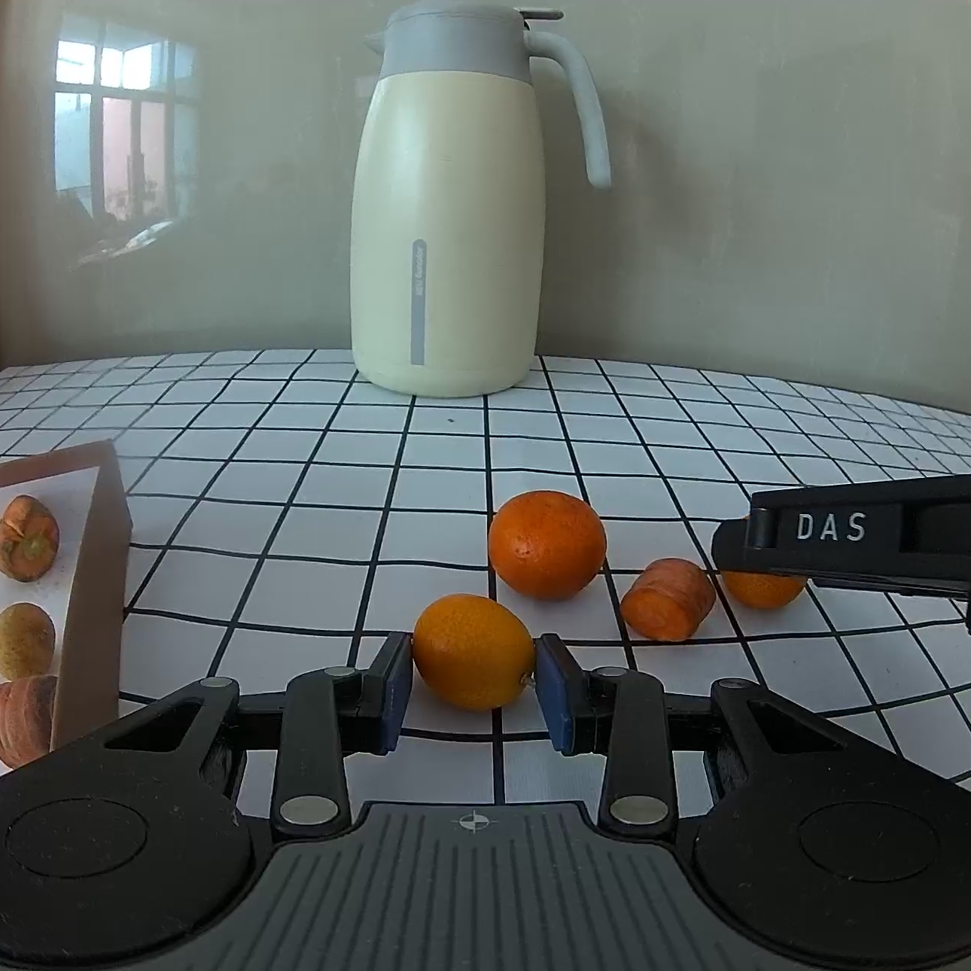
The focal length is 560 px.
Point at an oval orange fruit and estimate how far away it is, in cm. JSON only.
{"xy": [473, 652], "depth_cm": 13.7}
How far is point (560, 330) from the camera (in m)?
0.470
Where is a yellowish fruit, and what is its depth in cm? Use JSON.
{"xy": [22, 640], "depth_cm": 13.8}
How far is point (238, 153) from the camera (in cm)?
38.4
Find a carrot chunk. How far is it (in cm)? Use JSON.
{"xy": [669, 599], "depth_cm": 17.6}
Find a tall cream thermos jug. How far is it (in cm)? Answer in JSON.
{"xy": [449, 219], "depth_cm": 30.1}
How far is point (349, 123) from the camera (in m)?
0.376
